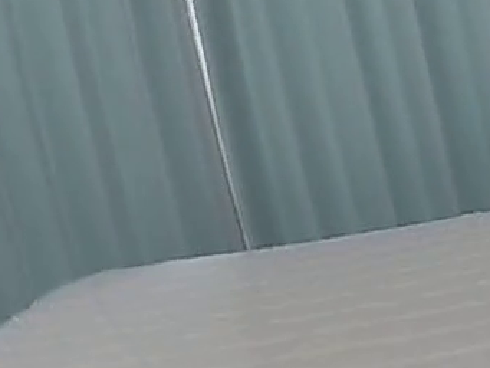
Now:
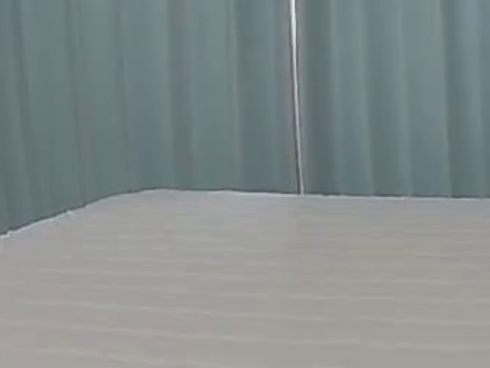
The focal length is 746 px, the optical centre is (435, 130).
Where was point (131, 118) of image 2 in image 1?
[60, 199]
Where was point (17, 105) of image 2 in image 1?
out of view
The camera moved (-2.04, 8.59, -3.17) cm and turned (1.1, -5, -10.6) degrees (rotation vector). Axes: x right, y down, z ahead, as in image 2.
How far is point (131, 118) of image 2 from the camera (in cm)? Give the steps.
In image 1: (60, 199)
Lens distortion: too large to triangulate
Estimated depth ≈ 212.5 cm
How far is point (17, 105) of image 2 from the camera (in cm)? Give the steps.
In image 1: out of view, so can't triangulate
Estimated depth ≈ 217.8 cm
